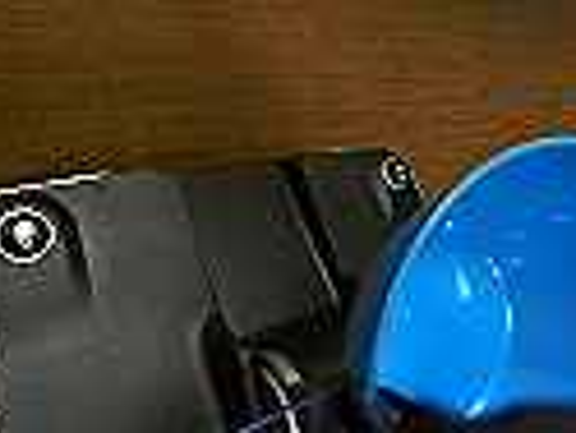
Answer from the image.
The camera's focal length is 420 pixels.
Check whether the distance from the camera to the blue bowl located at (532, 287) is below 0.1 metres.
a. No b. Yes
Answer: a
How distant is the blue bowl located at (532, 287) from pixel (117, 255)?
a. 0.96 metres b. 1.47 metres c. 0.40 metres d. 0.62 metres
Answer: c
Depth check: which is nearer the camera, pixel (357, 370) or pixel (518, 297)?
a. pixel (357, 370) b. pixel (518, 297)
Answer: a
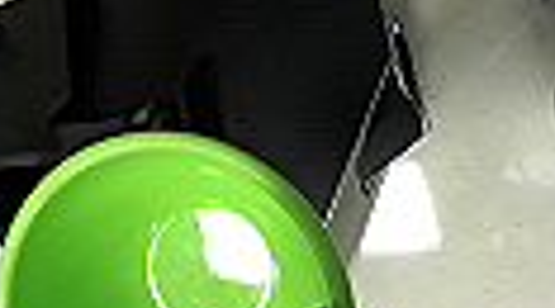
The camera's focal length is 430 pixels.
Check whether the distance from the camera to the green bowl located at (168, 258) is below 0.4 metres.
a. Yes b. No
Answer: a
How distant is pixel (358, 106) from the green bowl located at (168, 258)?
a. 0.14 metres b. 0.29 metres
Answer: b
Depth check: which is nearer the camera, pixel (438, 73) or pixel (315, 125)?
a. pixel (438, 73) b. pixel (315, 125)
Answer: b
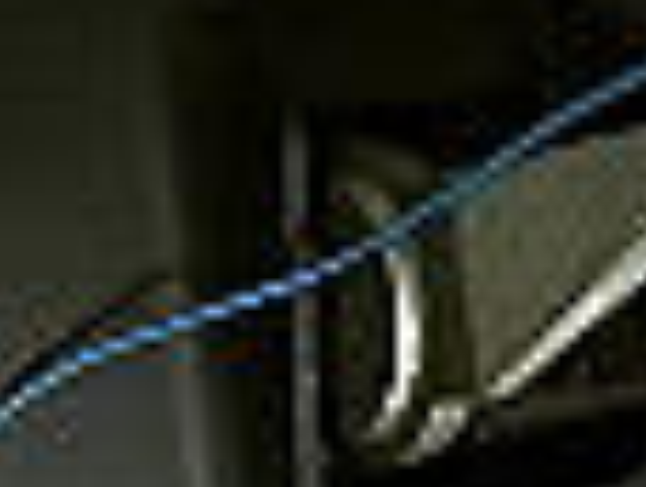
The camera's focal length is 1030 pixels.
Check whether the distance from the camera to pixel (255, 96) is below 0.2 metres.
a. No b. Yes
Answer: a
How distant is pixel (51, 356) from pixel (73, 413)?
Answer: 0.02 metres
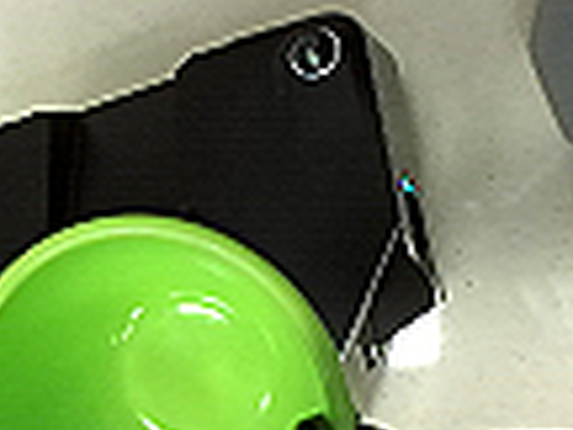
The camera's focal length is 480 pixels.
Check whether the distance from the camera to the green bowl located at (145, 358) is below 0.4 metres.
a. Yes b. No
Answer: a
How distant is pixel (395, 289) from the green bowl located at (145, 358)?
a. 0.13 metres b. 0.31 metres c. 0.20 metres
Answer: b
